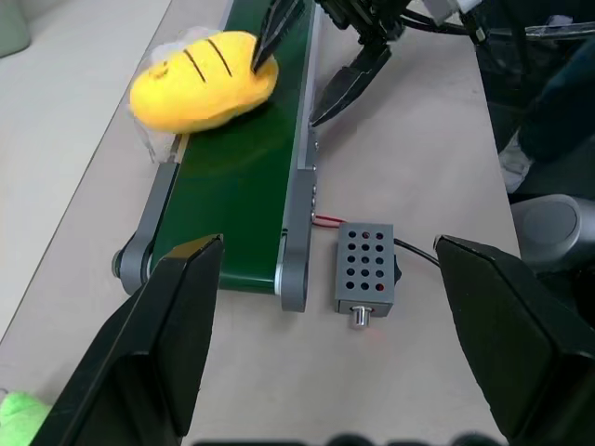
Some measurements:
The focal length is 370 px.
**Question:** To wedge a folded napkin into the gap between the yellow toy at [205, 85] and the green plush toy at [23, 413], which side of the yellow toy at [205, 85] should it go against, from the camera's view: left or right?
A) right B) left
**Answer:** B) left

**Question:** Calling sorted(objects, key=lambda o: o.y) on pixel coordinates with y pointing down, which is first, the yellow toy at [205, 85] or the green plush toy at [23, 413]?
A) the yellow toy B) the green plush toy
**Answer:** A) the yellow toy

**Question:** If you removed whichever of the green plush toy at [23, 413] or the yellow toy at [205, 85] is further right in the image, which would remain?
A) the yellow toy B) the green plush toy
**Answer:** B) the green plush toy

